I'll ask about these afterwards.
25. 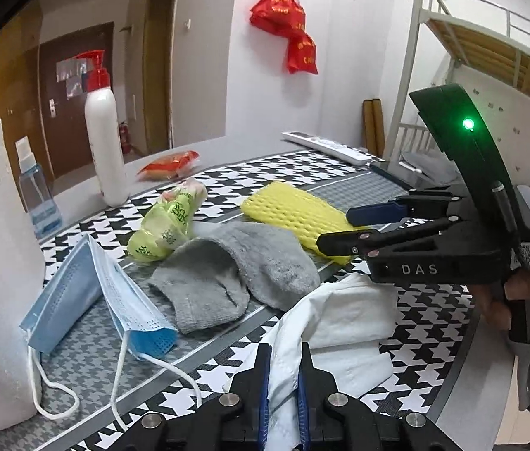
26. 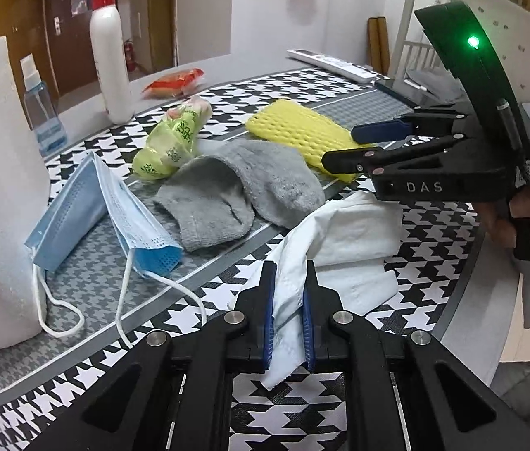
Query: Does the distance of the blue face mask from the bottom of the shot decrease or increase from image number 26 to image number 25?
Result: decrease
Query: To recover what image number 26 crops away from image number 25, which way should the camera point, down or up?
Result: up
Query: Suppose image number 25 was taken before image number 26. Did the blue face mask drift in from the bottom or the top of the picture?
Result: the bottom
